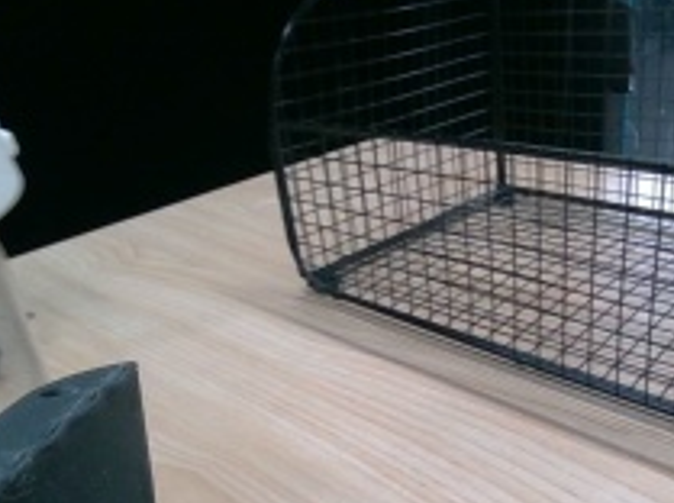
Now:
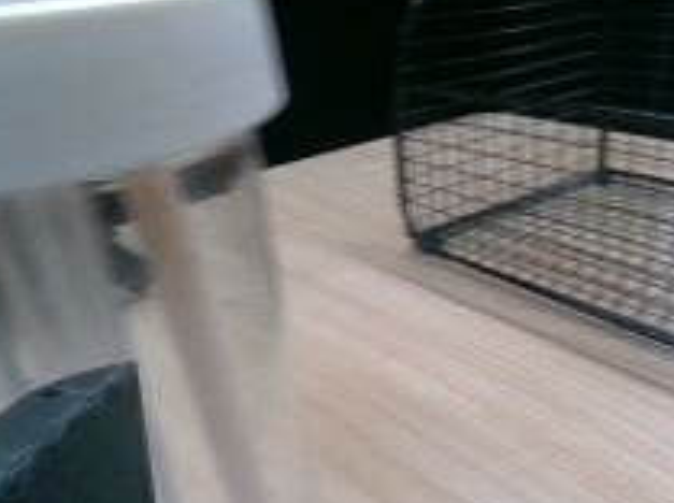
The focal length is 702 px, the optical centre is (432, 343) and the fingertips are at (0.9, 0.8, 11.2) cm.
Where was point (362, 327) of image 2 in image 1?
[251, 382]
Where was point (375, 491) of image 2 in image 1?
out of view
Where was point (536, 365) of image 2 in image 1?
[433, 413]
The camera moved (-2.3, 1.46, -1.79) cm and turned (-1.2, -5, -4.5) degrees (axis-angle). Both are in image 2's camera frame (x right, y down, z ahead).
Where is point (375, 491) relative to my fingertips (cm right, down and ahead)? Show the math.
Match in image 1: out of view, so can't triangulate
Depth: about 25.0 cm
Right of the camera = (x - centre x) * depth / focal length = (375 - 432) * 25.0 / 702 = -2.0 cm
Down from the camera = (y - centre y) * depth / focal length = (491 - 343) * 25.0 / 702 = 5.3 cm
From the fingertips = (right, down, depth) - fingertips = (-2.0, 5.3, 25.0) - (0.9, 0.8, 11.2) = (-2.9, 4.5, 13.8) cm
Is that point where the fingertips would close? no
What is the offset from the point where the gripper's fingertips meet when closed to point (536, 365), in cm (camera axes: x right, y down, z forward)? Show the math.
Match in image 1: (433, 413)
Lens distortion: small
With the camera's turn undone = (433, 413) rotated by (1.2, 5, 4.5) degrees = (489, 401)
Disparity in x = 489 - 536 = -47 px
Pixels from centre = 489 - 432 = 57 px
Depth = (focal length * move right - pixels from centre * move ahead) / disparity = (702 * (-2.3) - 57 * (-1.79)) / (-47) = (-1614.6 - (-102.03)) / (-47) = -1512.57 / (-47) = 32.2 cm
Right of the camera = (x - centre x) * depth / focal length = (536 - 432) * 32.2 / 702 = 4.8 cm
Down from the camera = (y - centre y) * depth / focal length = (365 - 343) * 32.2 / 702 = 1.0 cm
From the fingertips = (right, down, depth) - fingertips = (4.8, 1.0, 32.2) - (0.9, 0.8, 11.2) = (3.9, 0.2, 21.0) cm
Is that point where the fingertips would close? no
